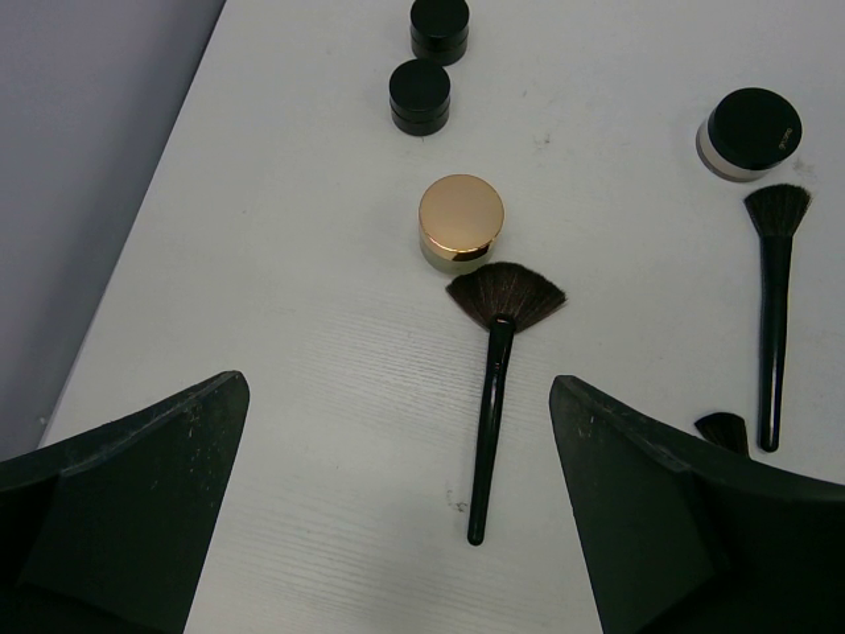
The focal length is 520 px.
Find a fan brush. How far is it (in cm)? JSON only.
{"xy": [493, 382], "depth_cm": 34.1}
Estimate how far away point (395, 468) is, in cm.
33.7
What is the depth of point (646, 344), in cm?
35.3
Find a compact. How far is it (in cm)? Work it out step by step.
Location: (461, 221)
Edges: (438, 270), (475, 178)
Size in pixels = √((475 - 438)² + (270 - 178)²) = 99 px
Actual size ≈ 6.5 cm
Distance = focal length × actual size / size in pixels = 520 × 6.5 / 99 = 34.1 cm
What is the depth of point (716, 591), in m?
0.07
